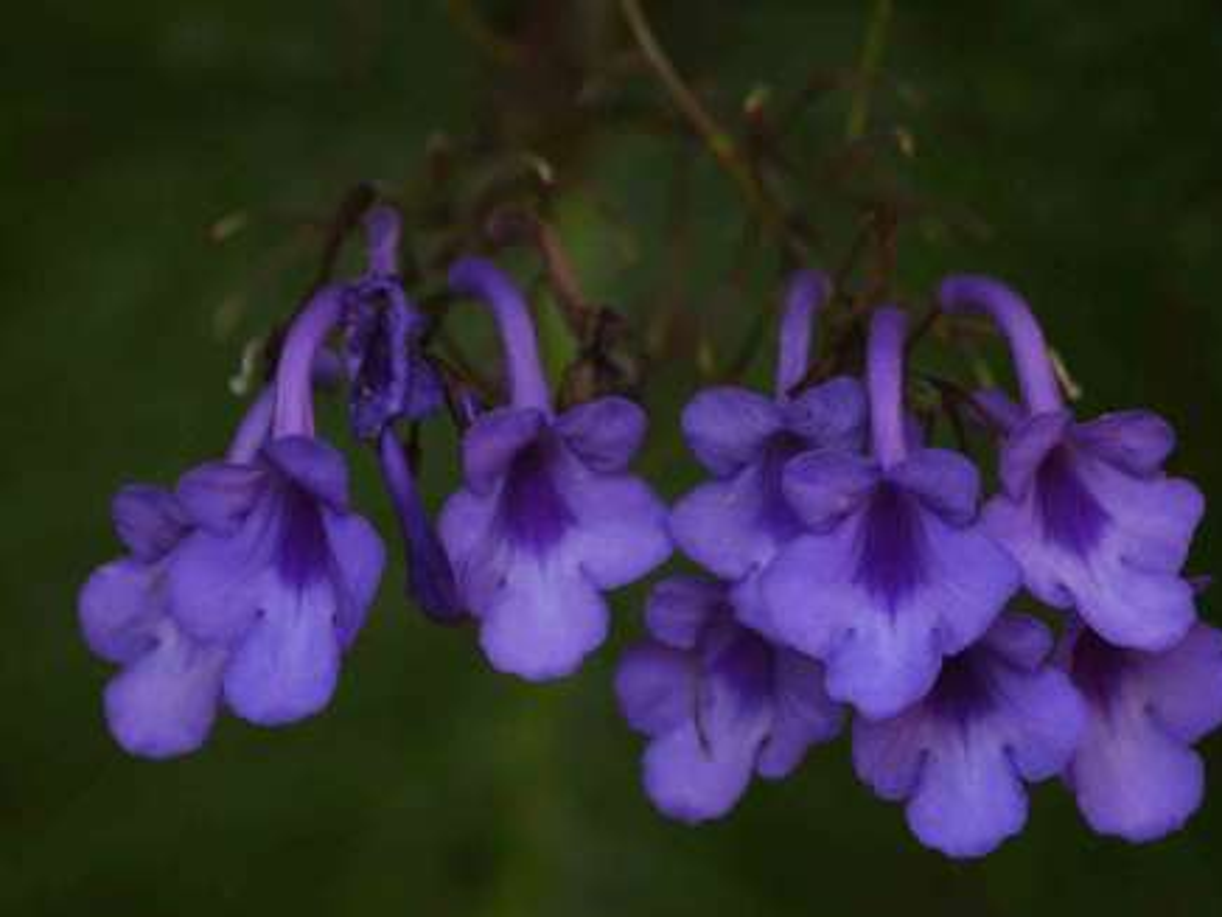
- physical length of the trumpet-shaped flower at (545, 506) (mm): 37
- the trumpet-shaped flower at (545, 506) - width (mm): 19
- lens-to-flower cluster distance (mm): 285
